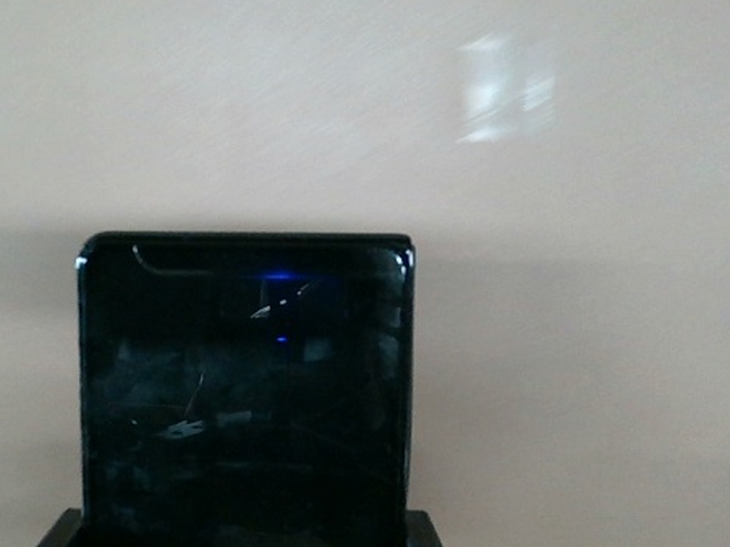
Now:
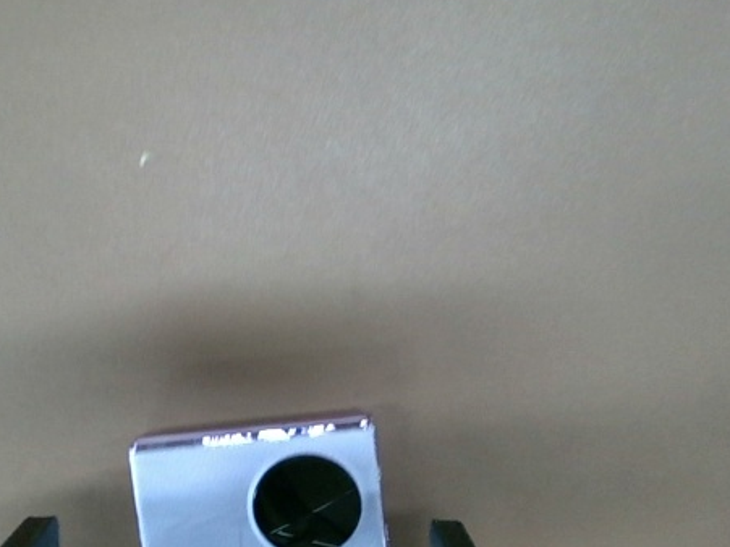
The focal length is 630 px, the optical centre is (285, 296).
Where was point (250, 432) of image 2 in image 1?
out of view
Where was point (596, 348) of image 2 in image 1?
[29, 391]
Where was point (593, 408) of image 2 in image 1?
[19, 440]
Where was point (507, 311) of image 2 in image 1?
out of view
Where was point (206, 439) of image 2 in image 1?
out of view
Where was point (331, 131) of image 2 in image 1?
out of view
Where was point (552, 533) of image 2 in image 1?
out of view
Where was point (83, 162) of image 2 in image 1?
out of view
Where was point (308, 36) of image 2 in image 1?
out of view
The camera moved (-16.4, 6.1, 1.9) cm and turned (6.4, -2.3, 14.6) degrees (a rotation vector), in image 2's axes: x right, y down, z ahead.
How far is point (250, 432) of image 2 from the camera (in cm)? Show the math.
Match in image 1: out of view, so can't triangulate
Depth by eye ~ 18.7 cm
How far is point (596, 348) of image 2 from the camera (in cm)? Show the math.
Match in image 1: (29, 391)
Lens distortion: small
Corrected for the turn = (29, 391) rotated by (-6.4, 2.3, -14.6) degrees = (92, 522)
Parallax in x = 92 - 596 = -504 px
Pixels from centre = 92 - 285 = -193 px
Depth = (focal length * move right - pixels from centre * move ahead) / parallax = (630 * (-16.4) - (-193) * 1.9) / (-504) = (-10332 - (-366.7)) / (-504) = -9965.3 / (-504) = 19.8 cm
